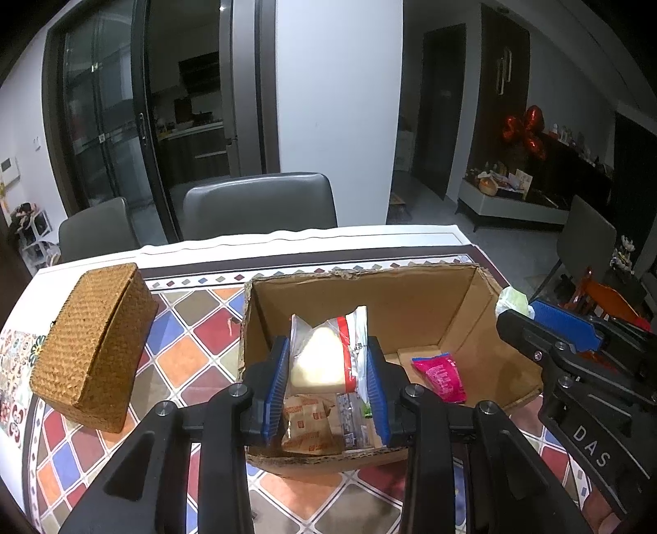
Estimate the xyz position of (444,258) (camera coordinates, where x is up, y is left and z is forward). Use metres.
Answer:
(0.044, -0.252, 0.493)

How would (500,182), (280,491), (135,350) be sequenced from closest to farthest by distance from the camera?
1. (280,491)
2. (135,350)
3. (500,182)

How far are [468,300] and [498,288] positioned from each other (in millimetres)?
49

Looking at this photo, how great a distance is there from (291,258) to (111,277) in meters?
0.339

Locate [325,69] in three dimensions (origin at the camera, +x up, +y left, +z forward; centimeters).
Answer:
(95.1, 0.3, 85.5)

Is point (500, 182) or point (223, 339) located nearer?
point (223, 339)

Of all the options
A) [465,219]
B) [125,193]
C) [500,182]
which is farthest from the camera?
[465,219]

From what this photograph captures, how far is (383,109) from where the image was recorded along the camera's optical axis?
3.330 feet

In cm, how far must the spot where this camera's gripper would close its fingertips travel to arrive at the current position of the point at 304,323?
1.6

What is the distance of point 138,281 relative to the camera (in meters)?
0.324

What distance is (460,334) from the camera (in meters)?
0.270

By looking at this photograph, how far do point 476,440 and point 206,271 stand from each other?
49.7 cm

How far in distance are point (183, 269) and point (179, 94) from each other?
11.587 ft

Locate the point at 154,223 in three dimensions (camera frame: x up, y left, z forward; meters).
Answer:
(0.370, 1.141, 1.374)

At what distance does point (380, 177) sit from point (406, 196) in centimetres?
145.2

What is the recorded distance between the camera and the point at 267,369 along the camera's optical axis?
0.093 metres

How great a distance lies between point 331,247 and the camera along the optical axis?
51.6 cm

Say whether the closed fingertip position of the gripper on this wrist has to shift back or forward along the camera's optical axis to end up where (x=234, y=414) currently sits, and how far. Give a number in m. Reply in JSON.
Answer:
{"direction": "back", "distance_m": 0.066}

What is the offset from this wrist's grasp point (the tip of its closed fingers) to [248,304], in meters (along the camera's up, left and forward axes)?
(0.015, 0.060, 0.060)

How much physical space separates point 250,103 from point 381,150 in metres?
0.723

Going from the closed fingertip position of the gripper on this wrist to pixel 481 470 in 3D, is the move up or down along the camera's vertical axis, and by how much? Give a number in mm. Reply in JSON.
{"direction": "down", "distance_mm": 19}

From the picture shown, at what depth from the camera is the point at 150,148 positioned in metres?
1.018

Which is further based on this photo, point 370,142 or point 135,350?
point 370,142

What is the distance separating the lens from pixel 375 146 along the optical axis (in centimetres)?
114.8

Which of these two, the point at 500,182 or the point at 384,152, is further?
the point at 500,182

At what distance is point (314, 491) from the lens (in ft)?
0.636

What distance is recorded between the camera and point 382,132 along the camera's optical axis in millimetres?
1097
